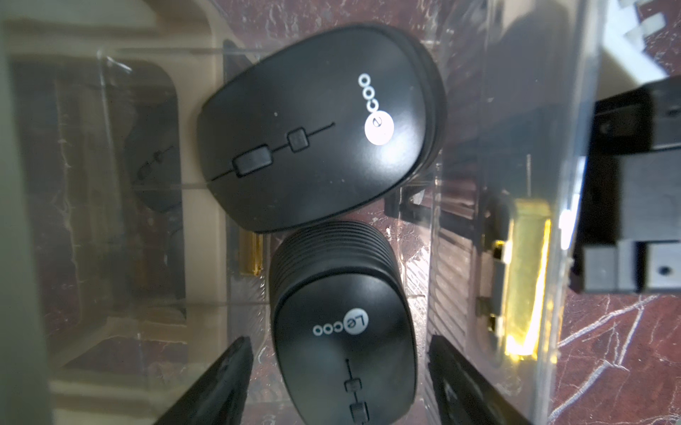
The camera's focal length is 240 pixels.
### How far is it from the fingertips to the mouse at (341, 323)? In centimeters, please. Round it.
1 centimeter.

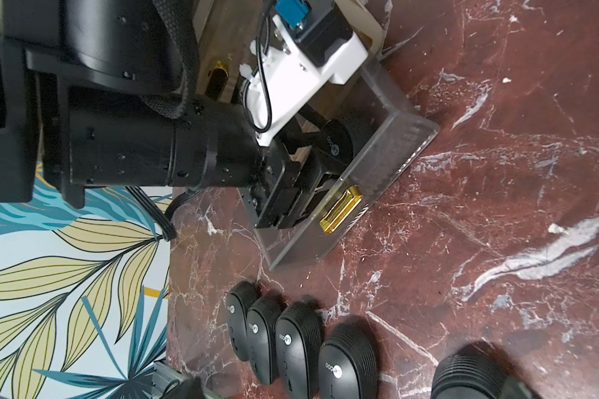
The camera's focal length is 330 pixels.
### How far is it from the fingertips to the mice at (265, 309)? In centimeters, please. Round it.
31 centimeters.

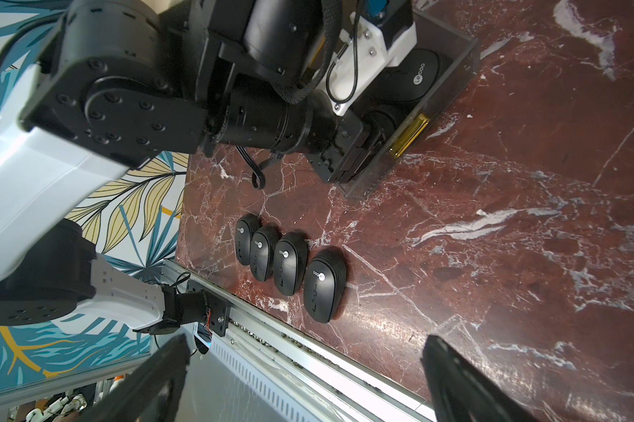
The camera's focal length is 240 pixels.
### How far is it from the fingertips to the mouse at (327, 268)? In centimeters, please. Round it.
24 centimeters.

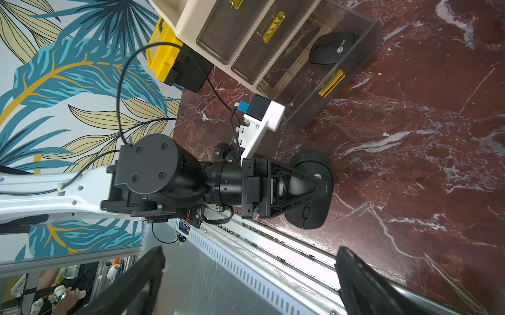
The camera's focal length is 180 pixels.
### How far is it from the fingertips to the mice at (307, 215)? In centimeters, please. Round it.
15 centimeters.

